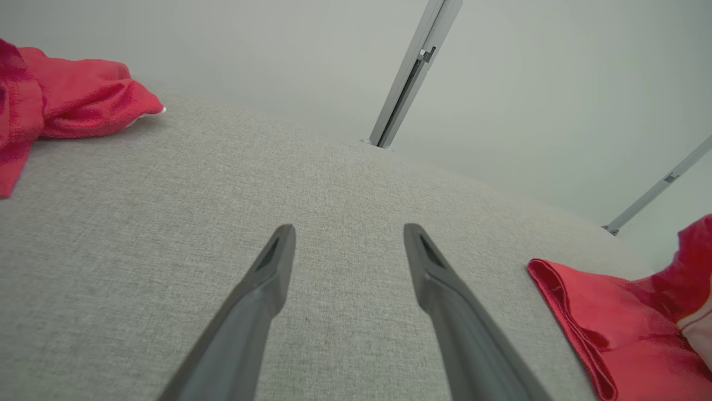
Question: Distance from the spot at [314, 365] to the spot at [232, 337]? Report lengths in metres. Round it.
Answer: 0.10 metres.

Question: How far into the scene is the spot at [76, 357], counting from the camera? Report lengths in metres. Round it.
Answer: 0.11 metres.

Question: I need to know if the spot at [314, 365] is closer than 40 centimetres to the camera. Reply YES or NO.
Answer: YES.

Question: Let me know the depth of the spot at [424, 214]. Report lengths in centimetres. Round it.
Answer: 30 centimetres.

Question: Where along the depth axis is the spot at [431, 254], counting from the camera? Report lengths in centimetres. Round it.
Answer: 9 centimetres.

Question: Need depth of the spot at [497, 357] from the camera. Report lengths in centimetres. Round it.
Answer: 6 centimetres.

